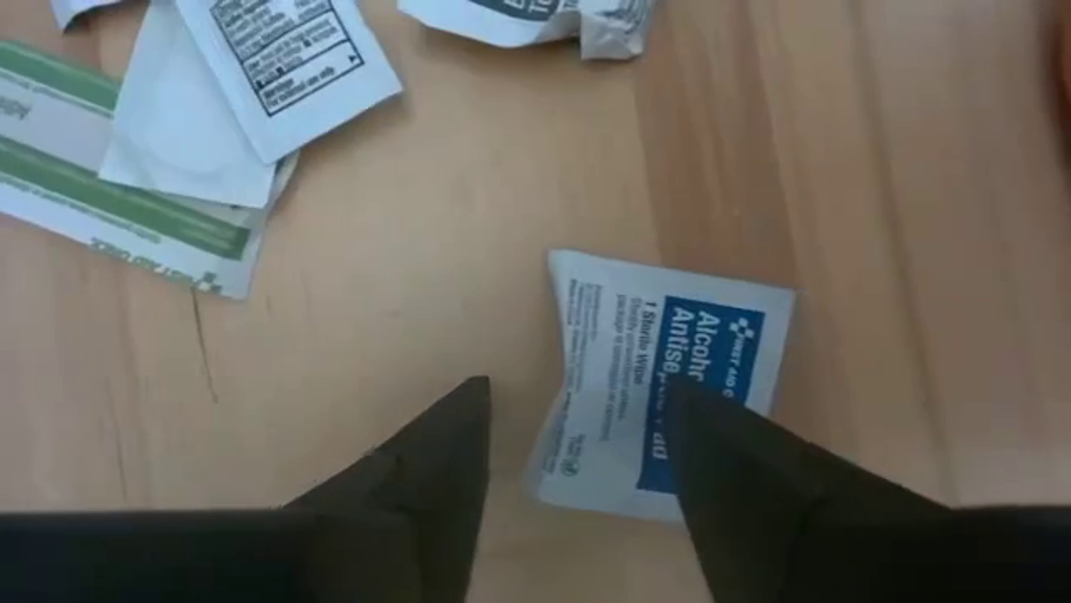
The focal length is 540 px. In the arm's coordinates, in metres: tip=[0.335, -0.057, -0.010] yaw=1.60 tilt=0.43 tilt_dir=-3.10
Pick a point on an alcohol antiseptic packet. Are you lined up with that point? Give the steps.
Alcohol antiseptic packet: at (660, 386)
Where the gripper would land: (583, 396)
Offset right in the picture ≈ 0.014 m
Offset up in the picture ≈ 0.003 m
Picture right, in the arm's axes = (cos(yaw), sin(yaw)) = (cos(1.60), sin(1.60)) = (-0.029, 1.000)
Picture up, in the arm's axes = (-sin(yaw), cos(yaw)) = (-1.000, -0.029)
Move = offset right × picture right + offset up × picture up = 0.014 × (-0.029, 1.000) + 0.003 × (-1.000, -0.029) = (-0.003, 0.014) m
New position = tip + move = (0.335, -0.057) + (-0.003, 0.014) = (0.332, -0.043) m
Distance to move = √((-0.003)² + 0.014²) = 0.014 m
Lined up (within 0.02 m)? 0.014 < 0.02, so yes
